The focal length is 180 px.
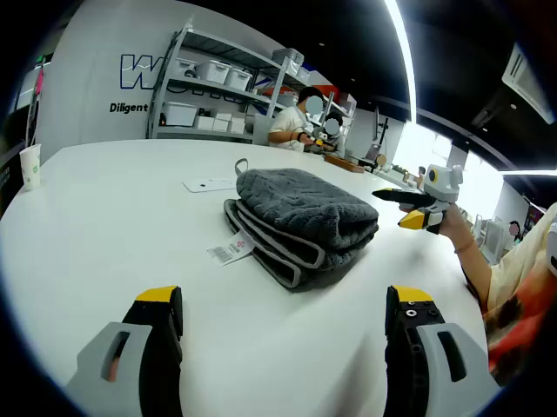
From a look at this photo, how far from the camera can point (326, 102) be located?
11.073 feet

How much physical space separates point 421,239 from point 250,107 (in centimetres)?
308.9

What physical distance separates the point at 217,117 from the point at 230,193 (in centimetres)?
225.8

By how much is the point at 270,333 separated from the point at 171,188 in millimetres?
286

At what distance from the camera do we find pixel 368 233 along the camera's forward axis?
0.227 metres

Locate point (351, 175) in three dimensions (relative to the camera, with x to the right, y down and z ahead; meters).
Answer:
(0.416, -0.193, 1.040)

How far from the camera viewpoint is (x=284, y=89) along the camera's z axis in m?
3.032

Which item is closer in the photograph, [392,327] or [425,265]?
[392,327]

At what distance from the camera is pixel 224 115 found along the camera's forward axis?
218.7 cm

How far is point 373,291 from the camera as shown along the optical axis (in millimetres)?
184

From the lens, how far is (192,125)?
1.987 m

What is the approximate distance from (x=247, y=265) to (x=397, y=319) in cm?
14.7

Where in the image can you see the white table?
(104,227)

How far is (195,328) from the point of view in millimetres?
100

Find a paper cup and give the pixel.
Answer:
[30,165]

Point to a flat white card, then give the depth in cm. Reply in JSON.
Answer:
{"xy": [210, 184], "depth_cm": 34.3}

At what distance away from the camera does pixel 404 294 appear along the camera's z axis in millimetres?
89

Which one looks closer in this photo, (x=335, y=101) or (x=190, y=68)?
(x=190, y=68)

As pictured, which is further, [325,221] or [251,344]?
[325,221]

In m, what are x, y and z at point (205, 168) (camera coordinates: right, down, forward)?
(-0.190, -0.098, 0.429)
